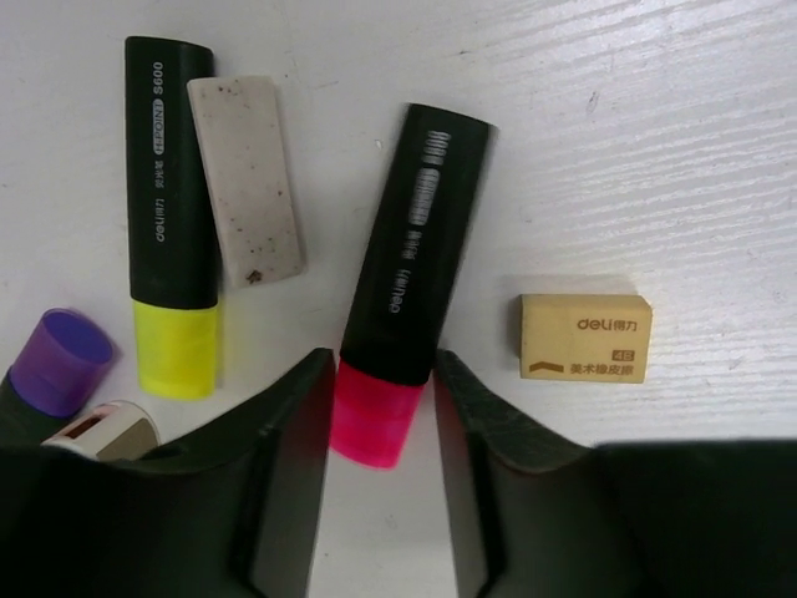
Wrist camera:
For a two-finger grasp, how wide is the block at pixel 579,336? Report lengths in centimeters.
3.2 centimeters or so.
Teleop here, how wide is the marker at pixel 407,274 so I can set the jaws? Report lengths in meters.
0.025 meters
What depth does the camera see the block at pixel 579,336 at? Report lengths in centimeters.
About 12.7 centimeters.
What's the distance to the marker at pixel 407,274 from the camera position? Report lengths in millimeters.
127 millimeters or so.
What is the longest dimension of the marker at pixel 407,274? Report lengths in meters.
Approximately 0.103 meters.
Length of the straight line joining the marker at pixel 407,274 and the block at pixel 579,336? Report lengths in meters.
approx 0.048 meters
